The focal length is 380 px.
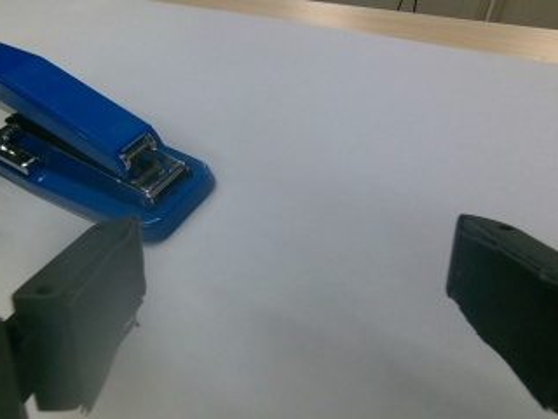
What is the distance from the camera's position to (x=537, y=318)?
72 mm

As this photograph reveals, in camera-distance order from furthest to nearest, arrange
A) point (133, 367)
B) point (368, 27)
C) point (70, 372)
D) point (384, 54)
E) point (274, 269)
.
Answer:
point (368, 27) → point (384, 54) → point (274, 269) → point (133, 367) → point (70, 372)

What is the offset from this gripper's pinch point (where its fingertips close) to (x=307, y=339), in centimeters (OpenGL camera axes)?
(0.6, -3.9, -1.9)

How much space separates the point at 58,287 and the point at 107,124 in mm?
116

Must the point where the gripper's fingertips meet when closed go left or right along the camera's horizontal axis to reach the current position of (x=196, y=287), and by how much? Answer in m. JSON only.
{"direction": "left", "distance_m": 0.036}

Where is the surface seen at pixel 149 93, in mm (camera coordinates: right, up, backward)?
(-89, 80, -255)

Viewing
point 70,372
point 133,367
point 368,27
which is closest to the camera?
point 70,372

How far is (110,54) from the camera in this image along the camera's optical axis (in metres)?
0.302

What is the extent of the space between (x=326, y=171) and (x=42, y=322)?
14.8 cm

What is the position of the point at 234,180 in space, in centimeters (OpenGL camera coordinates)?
(-2.2, 1.4, -19.0)

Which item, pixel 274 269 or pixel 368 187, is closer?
pixel 274 269

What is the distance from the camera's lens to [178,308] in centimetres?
14.3

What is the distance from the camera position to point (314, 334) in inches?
5.23

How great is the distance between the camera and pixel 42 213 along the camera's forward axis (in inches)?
7.20

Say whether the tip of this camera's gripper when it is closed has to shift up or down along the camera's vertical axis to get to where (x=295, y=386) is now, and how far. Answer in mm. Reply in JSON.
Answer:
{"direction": "down", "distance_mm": 50}

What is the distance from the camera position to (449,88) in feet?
0.757

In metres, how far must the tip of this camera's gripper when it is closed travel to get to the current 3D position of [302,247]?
0.048

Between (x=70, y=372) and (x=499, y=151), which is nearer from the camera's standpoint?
(x=70, y=372)

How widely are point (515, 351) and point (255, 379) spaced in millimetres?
76

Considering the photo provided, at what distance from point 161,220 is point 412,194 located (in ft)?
0.369

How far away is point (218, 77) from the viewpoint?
0.856 ft

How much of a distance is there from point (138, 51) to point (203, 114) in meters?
0.118

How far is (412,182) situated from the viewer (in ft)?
0.589

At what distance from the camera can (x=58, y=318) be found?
0.196ft

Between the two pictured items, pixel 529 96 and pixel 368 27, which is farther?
pixel 368 27

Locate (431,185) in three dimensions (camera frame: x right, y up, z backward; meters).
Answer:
(0.070, 0.011, -0.178)

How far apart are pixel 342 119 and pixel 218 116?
0.074m
